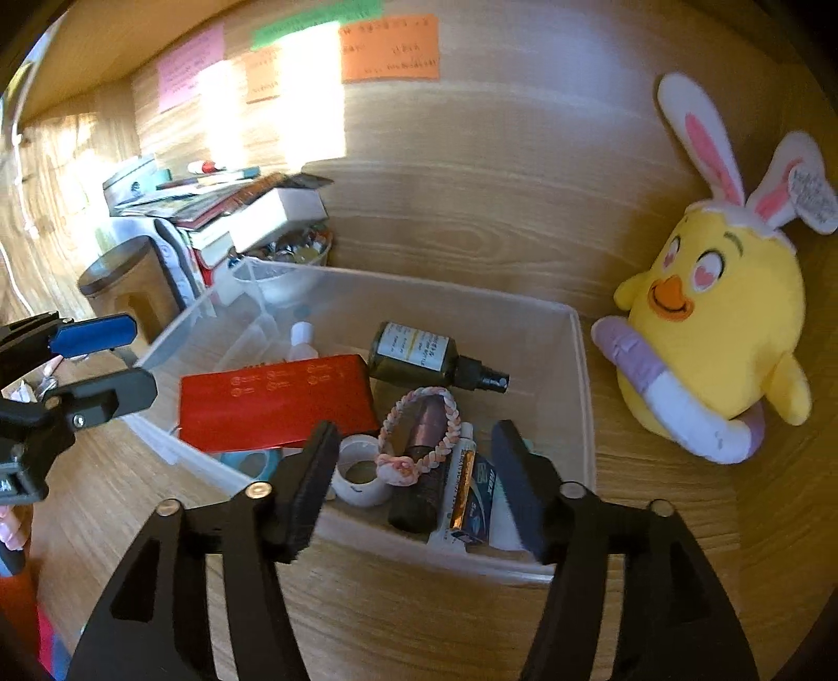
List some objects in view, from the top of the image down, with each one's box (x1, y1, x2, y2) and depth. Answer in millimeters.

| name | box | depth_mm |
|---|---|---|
| white box | [230, 188, 328, 252] | 245 |
| clear plastic bin | [126, 259, 595, 582] | 252 |
| red box | [180, 355, 380, 454] | 181 |
| pink braided hair tie | [376, 387, 461, 487] | 150 |
| white tape roll | [332, 435, 393, 508] | 173 |
| blue tape roll | [219, 449, 282, 481] | 176 |

